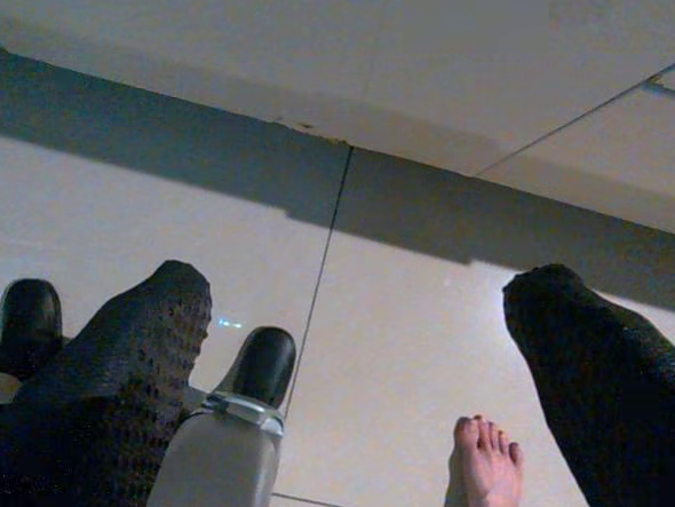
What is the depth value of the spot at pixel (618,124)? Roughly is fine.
395 millimeters
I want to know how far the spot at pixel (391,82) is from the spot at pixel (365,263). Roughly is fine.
279 millimeters
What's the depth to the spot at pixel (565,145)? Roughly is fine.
463 millimeters
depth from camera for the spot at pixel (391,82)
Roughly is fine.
417 millimeters
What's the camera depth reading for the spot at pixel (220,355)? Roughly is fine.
612 millimeters
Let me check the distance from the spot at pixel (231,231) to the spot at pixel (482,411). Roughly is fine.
424 millimeters
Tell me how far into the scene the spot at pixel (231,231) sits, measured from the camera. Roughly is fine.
621 millimeters
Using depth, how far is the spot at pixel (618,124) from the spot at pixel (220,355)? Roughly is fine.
514 millimeters
